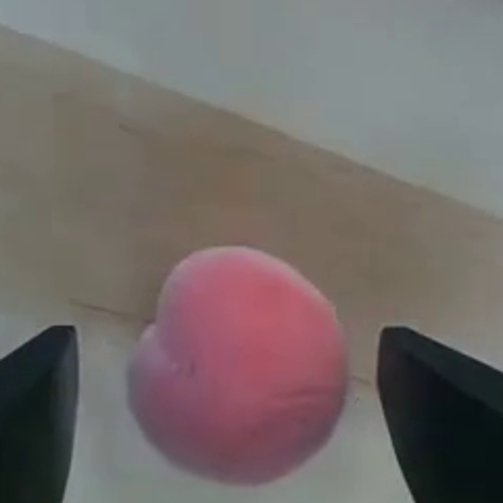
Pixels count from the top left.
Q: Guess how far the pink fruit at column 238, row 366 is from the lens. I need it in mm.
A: 101 mm
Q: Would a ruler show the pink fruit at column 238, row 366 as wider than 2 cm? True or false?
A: True
